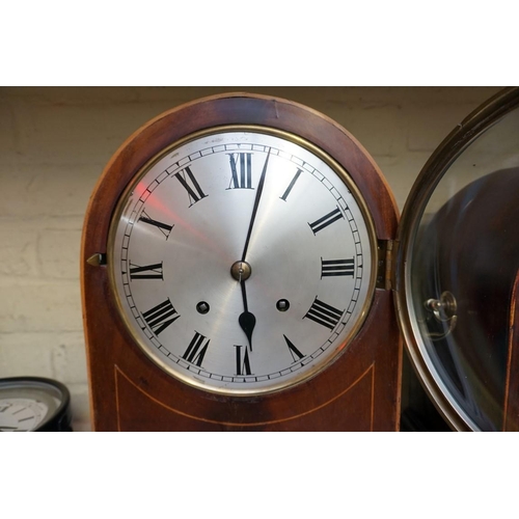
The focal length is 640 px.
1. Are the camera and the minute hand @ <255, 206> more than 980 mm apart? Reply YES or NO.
NO
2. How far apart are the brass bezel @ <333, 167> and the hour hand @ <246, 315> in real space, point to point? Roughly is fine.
119 mm
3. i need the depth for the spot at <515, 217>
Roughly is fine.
427 mm
